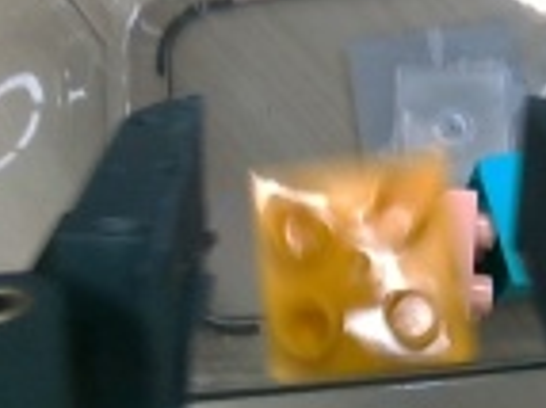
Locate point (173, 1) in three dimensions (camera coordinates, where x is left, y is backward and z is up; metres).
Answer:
(0.032, -0.263, 0.066)

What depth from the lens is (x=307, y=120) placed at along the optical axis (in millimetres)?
249

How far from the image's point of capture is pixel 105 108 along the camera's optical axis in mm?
255

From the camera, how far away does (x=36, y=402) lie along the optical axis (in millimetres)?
58

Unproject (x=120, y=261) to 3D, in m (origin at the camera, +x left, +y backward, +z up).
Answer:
(0.013, -0.071, -0.005)

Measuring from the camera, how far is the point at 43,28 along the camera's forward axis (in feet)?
0.694

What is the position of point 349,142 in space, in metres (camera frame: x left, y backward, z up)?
(-0.023, -0.245, 0.019)

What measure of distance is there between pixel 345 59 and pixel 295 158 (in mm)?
35

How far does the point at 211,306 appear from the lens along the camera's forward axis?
0.237 metres

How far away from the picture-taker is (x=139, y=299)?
7.2cm

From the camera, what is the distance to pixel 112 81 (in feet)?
0.844

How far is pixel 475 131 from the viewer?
0.242 meters

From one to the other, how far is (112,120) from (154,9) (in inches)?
1.55

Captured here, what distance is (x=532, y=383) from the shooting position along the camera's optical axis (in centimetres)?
9.9
